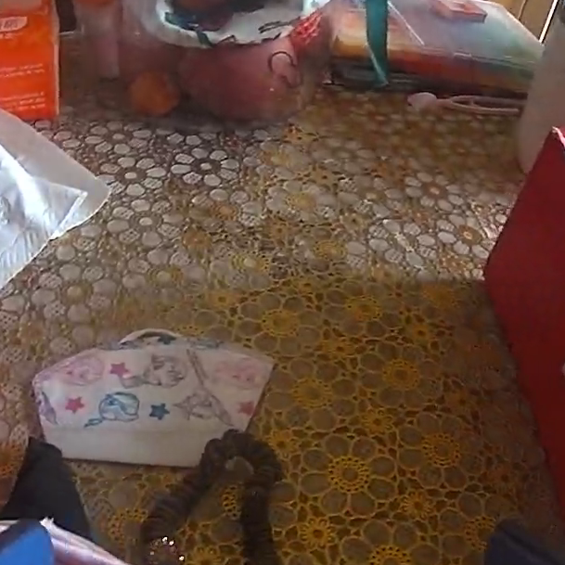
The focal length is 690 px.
Operator: If this photo were mirrored side-to-side, on which side of centre would the printed face mask be: right or left?
Robot: right
Operator: If this photo were printed on thin paper and viewed from the front, which side would the printed face mask be on, left or right?
Robot: left
Operator: A scanner reads this picture one horizontal line at a time, beginning with the top line. Which of the printed face mask or the dark scrunchie does it reach first?
Robot: the printed face mask
Operator: If the picture loses rows of pixels from its top, does the dark scrunchie outlast the printed face mask?
Robot: yes
